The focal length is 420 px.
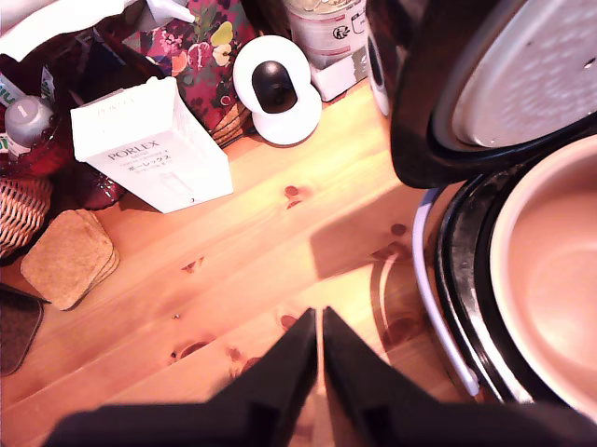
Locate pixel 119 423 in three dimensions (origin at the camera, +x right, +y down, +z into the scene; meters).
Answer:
(-0.024, 0.026, 0.056)

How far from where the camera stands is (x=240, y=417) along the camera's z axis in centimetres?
5.6

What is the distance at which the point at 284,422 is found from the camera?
0.254ft

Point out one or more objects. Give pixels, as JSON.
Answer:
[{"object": "open inner pot", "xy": [560, 270]}, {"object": "lid", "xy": [523, 85]}, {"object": "white box", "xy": [150, 143]}]

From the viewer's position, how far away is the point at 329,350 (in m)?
0.104

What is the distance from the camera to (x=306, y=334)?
11.0cm

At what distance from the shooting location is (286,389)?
0.274 ft

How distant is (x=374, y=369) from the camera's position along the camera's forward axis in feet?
0.298

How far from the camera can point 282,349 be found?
10.1 cm

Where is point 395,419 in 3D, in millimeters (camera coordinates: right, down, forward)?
(12, 25, 54)

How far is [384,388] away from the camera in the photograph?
8.3 centimetres
